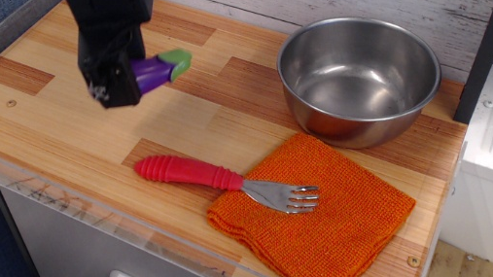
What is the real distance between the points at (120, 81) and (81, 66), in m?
0.036
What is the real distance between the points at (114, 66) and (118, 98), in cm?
4.1
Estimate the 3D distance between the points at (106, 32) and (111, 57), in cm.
1.6
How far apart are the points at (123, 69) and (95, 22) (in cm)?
3.3
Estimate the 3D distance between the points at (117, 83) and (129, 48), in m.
0.059
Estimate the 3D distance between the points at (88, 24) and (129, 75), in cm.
4.1
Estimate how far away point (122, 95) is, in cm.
40.2
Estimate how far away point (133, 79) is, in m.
0.393
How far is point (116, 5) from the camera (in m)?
0.358
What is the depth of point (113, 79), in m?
0.377
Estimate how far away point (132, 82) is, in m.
0.389
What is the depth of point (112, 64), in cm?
36.7
